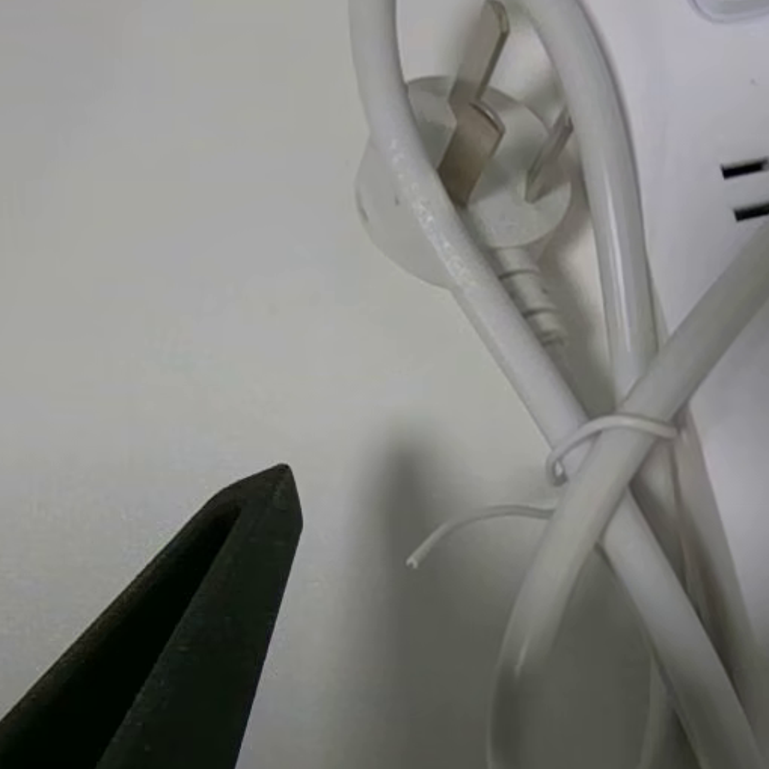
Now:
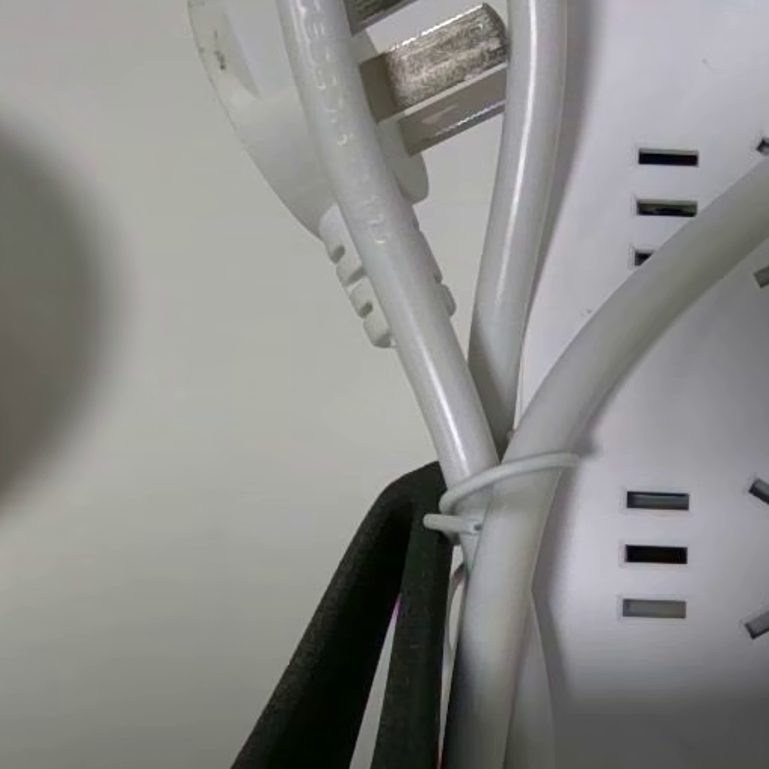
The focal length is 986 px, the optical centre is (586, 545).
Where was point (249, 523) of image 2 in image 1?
out of view
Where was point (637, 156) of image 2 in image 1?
moved
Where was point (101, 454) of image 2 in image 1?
out of view
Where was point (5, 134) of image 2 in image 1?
out of view
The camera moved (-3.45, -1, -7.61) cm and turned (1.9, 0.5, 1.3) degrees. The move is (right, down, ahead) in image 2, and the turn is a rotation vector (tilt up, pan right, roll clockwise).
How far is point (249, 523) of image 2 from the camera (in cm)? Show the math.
In image 1: out of view, so can't triangulate
Depth by eye: about 23.8 cm
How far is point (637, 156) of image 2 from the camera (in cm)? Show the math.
In image 1: it moved, so can't triangulate
Depth by eye: about 12.5 cm
